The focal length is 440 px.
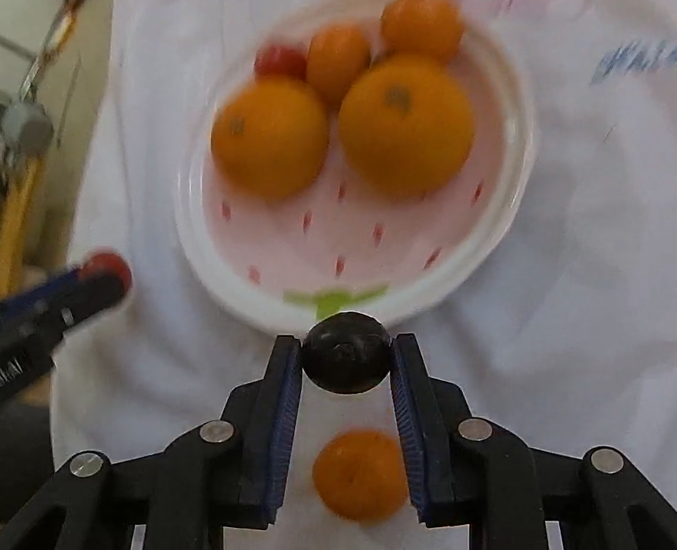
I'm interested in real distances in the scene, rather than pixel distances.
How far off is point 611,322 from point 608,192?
5.5 cm

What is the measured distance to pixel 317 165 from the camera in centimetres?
22.0

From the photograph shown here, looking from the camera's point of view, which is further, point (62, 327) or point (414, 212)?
point (414, 212)

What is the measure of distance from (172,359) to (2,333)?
0.116 m

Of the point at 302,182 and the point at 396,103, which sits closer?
the point at 396,103

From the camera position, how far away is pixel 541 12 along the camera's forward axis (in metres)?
0.186

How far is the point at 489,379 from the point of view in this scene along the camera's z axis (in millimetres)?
176

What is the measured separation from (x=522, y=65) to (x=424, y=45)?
52 mm

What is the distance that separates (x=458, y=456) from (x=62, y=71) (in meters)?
2.277

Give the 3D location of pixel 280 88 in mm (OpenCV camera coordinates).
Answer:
(-30, -93, 205)

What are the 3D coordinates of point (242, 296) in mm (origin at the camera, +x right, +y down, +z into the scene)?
(-48, 11, 216)

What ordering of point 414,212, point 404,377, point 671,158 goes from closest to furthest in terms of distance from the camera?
1. point 404,377
2. point 671,158
3. point 414,212

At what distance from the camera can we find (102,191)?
289 mm

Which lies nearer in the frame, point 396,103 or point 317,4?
point 396,103

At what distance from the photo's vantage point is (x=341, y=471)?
17.1cm

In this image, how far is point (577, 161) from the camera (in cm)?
16.9

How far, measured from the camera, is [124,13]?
1.129 feet

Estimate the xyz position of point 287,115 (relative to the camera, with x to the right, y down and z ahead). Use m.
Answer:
(-0.024, -0.076, 0.199)

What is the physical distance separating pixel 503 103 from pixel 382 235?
0.088 m

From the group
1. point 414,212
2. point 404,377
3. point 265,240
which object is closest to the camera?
point 404,377

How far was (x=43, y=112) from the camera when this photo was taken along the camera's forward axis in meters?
1.503

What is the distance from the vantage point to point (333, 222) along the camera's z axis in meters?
0.229

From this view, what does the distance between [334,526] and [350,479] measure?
0.141 feet
